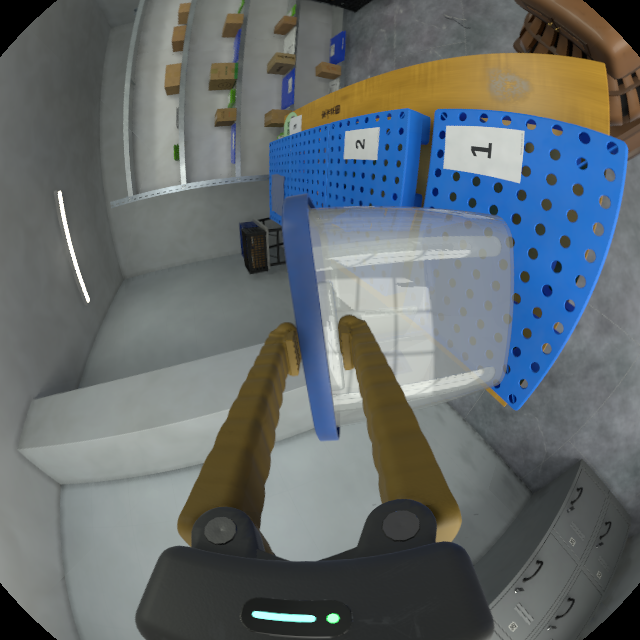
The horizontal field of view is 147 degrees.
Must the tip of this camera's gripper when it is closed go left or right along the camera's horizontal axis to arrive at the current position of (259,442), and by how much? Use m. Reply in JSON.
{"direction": "left", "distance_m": 0.025}

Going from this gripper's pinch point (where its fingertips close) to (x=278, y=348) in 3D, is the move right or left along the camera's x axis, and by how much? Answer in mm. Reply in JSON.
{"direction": "left", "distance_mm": 31}

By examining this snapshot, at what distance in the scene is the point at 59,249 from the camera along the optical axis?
4.186 ft

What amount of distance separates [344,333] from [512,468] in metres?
1.713

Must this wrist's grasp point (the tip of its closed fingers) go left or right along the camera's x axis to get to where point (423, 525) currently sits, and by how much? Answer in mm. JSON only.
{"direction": "right", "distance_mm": 25}

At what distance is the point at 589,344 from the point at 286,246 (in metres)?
1.282

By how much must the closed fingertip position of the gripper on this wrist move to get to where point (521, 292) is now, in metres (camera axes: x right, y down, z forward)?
(0.360, -0.069, 0.109)

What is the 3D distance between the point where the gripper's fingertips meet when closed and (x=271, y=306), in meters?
2.301

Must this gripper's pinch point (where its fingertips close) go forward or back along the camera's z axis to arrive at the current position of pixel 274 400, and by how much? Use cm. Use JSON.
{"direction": "back", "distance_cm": 9.8}

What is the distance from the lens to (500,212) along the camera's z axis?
338 millimetres

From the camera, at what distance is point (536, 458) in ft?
2.884

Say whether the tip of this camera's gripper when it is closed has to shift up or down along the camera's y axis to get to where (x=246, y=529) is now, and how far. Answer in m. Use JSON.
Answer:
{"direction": "down", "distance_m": 0.033}

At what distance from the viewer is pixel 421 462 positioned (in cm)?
6.6

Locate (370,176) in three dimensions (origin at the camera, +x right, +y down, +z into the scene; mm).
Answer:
(146, -414, 628)

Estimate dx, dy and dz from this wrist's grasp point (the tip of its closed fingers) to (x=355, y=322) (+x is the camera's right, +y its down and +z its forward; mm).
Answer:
(32, -18, -16)

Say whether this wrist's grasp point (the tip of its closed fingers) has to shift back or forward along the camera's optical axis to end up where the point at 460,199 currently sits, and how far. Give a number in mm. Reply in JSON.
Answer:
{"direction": "forward", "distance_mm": 174}

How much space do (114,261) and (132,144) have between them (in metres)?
2.113

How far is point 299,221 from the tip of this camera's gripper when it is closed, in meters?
0.110

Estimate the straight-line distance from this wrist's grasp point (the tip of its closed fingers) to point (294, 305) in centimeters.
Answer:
4.2

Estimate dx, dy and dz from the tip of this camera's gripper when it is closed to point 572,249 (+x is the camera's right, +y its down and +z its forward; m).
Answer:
(0.392, -0.129, 0.000)
